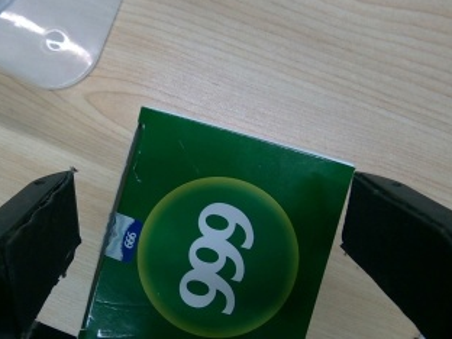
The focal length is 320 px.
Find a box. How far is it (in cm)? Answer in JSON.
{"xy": [231, 202], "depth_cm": 10.5}
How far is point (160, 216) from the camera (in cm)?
10.6
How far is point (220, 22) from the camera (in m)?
0.18
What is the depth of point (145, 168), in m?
0.10
